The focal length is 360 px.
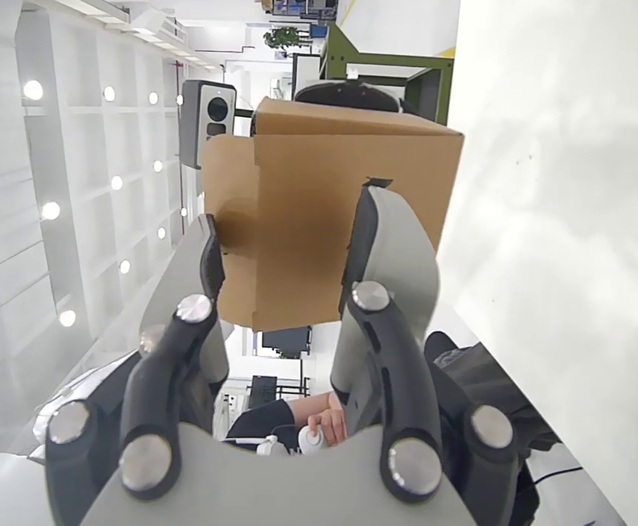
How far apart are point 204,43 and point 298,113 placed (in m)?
6.85

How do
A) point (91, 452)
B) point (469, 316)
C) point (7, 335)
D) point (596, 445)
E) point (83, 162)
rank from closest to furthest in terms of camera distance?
point (91, 452) < point (596, 445) < point (469, 316) < point (7, 335) < point (83, 162)

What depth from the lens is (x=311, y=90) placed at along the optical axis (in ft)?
0.57

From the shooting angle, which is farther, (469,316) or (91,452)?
(469,316)

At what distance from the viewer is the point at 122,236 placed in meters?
5.15

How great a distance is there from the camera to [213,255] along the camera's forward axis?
0.354 ft

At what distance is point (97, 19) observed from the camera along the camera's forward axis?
159.50 inches

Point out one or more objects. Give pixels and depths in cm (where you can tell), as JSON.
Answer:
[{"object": "table", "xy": [613, 136], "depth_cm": 28.0}, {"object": "carton", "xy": [351, 119]}]

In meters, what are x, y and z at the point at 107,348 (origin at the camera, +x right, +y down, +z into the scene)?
(-3.034, 1.213, 5.027)

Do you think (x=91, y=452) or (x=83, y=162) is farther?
(x=83, y=162)

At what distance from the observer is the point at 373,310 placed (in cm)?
8.5

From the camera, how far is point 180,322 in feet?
0.27

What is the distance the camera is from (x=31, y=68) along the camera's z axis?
3563 millimetres

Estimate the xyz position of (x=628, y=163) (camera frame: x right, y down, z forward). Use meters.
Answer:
(0.244, -0.077, 0.270)

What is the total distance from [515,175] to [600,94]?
13.0 cm

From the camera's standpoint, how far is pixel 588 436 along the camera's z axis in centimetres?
33.1

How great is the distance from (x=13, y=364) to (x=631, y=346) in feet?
16.61

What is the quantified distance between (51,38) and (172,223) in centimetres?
339.3
